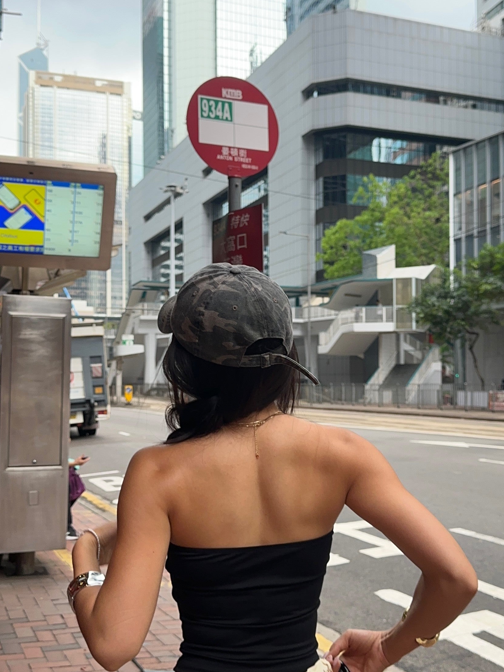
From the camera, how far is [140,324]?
224 feet

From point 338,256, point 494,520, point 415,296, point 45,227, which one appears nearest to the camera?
point 45,227

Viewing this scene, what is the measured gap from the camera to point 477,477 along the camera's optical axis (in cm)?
1275

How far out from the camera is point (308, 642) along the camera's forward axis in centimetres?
156

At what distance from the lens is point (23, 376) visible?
702 cm

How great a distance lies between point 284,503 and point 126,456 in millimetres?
17317

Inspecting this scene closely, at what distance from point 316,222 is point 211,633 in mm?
68817

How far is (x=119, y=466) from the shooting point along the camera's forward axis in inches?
656

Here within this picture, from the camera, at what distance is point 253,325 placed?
152cm

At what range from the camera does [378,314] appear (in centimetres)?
4685

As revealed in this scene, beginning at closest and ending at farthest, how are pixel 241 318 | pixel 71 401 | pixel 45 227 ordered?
pixel 241 318 < pixel 45 227 < pixel 71 401

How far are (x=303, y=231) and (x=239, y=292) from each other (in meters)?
68.5

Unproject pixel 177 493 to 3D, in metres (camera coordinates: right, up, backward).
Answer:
(-0.13, -0.27, -1.50)

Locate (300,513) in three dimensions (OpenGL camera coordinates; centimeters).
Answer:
(8, -31, -151)

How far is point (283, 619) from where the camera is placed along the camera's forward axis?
4.98 feet

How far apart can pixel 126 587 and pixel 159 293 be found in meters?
71.0

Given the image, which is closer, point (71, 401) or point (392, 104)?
point (71, 401)

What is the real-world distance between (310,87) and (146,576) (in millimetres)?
69330

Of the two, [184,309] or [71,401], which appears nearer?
[184,309]

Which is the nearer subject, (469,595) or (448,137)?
(469,595)

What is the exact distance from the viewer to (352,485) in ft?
5.01

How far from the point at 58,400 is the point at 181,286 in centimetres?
591

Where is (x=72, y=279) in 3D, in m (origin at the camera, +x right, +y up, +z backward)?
(-1.56, 0.49, -7.76)
